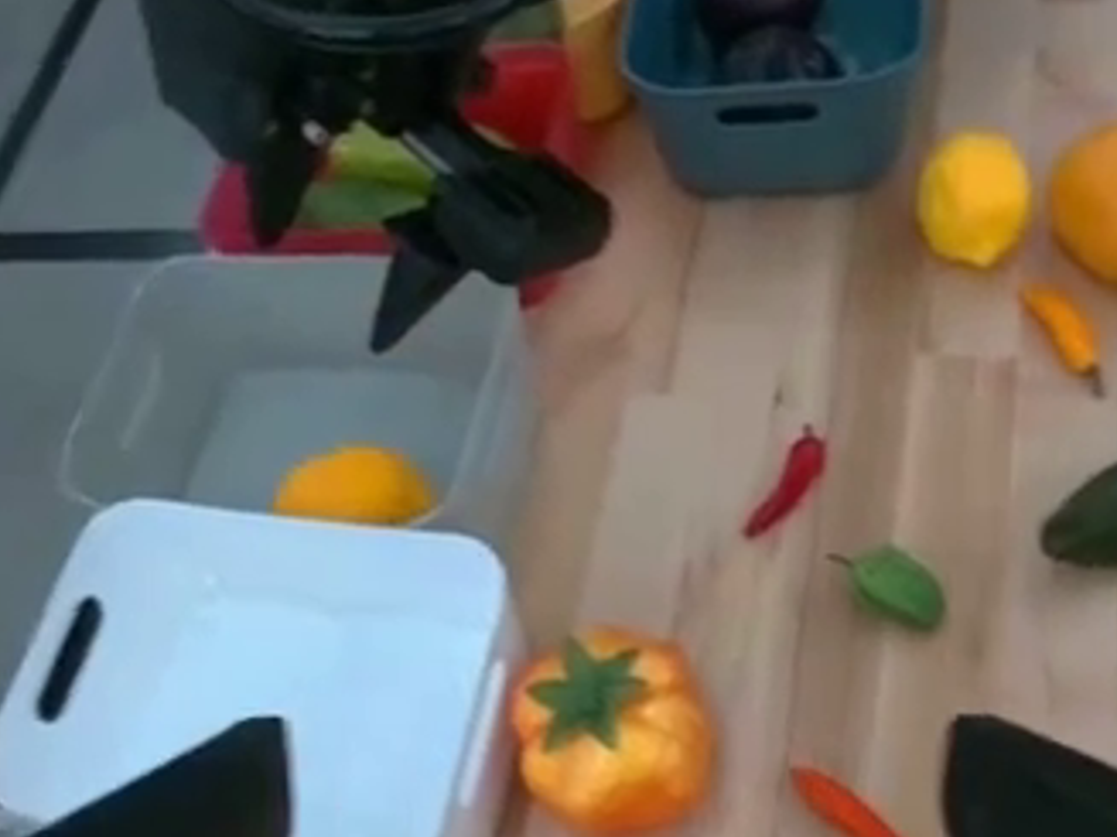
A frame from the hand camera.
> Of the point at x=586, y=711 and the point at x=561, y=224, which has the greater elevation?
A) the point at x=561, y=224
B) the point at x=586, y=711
A
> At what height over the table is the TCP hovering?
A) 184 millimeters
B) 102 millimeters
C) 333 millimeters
C
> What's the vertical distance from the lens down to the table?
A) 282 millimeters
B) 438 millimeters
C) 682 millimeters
B
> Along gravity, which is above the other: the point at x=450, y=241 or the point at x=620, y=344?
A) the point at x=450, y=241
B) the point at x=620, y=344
A
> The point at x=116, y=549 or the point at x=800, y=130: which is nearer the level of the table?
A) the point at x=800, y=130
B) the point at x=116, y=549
A
